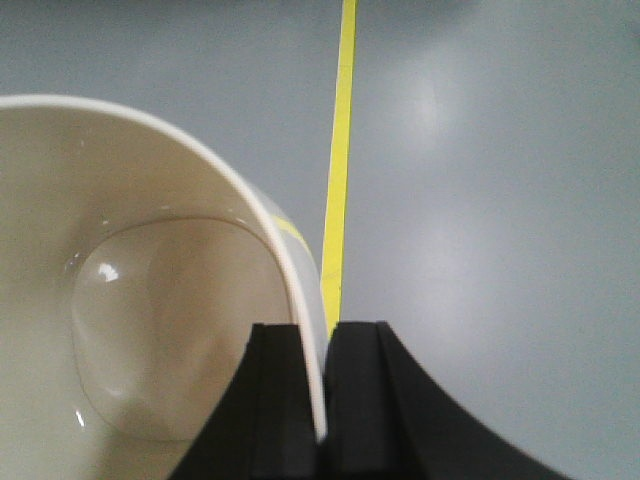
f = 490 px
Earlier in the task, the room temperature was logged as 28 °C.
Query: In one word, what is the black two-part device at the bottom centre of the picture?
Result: Gripper
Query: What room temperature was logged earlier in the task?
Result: The room temperature was logged as 28 °C.
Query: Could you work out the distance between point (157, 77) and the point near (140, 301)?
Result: 5.8 ft
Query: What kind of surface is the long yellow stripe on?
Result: The yellow stripe is on a smooth grey surface.
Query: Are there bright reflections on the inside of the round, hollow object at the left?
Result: Yes, small bright reflections show on its inside.
